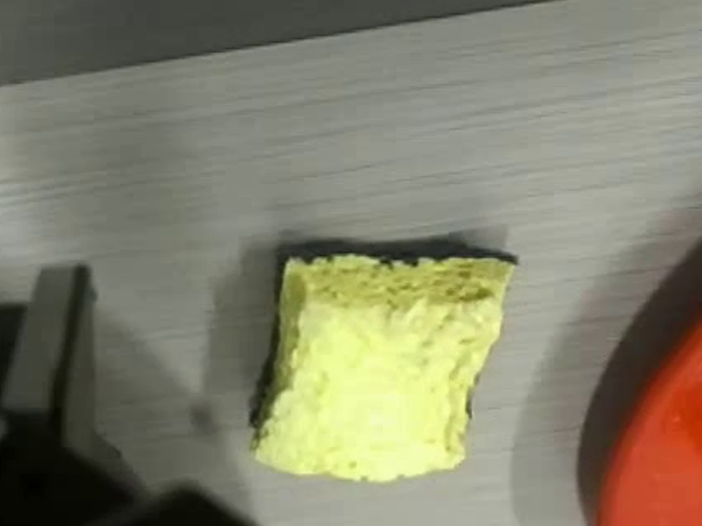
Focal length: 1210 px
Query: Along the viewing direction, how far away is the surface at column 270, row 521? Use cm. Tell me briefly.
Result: 35.1 centimetres, roughly.
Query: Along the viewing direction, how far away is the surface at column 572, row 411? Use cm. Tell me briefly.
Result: 33.8 centimetres, roughly.
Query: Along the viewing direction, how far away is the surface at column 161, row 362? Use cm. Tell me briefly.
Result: 29.9 centimetres, roughly.
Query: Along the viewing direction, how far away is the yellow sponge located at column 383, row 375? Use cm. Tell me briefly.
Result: 28.8 centimetres, roughly.
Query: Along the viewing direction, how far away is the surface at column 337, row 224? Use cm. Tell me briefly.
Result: 27.7 centimetres, roughly.
